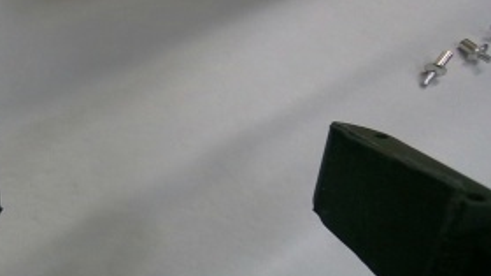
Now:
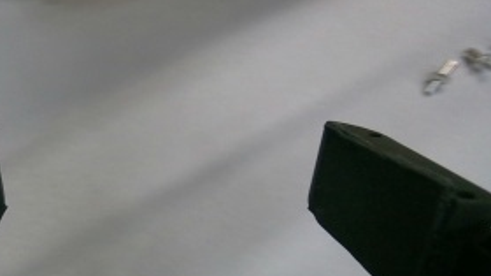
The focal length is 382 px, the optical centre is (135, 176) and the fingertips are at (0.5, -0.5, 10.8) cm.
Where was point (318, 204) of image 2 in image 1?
[323, 206]
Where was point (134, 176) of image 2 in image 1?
[121, 174]
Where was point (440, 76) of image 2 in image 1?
[436, 68]
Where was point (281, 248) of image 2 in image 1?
[281, 248]
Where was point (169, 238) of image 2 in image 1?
[160, 239]
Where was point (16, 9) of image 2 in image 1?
out of view
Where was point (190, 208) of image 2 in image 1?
[182, 207]
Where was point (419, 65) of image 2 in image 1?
[415, 57]
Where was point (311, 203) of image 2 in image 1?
[316, 204]
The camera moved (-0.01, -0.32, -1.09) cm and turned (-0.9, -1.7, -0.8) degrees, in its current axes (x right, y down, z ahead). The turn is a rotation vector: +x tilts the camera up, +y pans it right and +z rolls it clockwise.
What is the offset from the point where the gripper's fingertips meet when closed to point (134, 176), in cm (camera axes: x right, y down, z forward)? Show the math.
Match in image 1: (121, 174)
Lens distortion: small
Without the rotation = (121, 174) rotated by (0.9, 1.7, 0.8) degrees = (132, 168)
Shift in y = 168 - 176 = -8 px, too small to triangulate
Depth ~ 17.2 cm
Right of the camera = (x - centre x) * depth / focal length = (134 - 135) * 17.2 / 382 = 0.0 cm
Down from the camera = (y - centre y) * depth / focal length = (176 - 176) * 17.2 / 382 = 0.0 cm
From the fingertips = (right, down, depth) - fingertips = (0.0, 0.0, 17.2) - (0.5, -0.5, 10.8) = (-0.5, 0.5, 6.4) cm
Between the fingers? no
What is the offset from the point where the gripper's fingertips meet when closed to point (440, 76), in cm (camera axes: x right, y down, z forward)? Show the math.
Match in image 1: (436, 68)
Lens distortion: small
Without the rotation = (436, 68) rotated by (0.9, 1.7, 0.8) degrees = (458, 63)
Shift in x = 458 - 440 = 18 px
Pixels from centre = 458 - 135 = 323 px
Depth = (focal length * move right - pixels from centre * move ahead) / shift = (382 * (-0.01) - 323 * (-1.09)) / 18 = (-3.82 - (-352.07)) / 18 = 348.25 / 18 = 19.3 cm
Right of the camera ~ 15.6 cm
Down from the camera ~ -5.1 cm
From the fingertips = (right, down, depth) - fingertips = (15.6, -5.1, 19.3) - (0.5, -0.5, 10.8) = (15.1, -4.6, 8.5) cm
Between the fingers? no
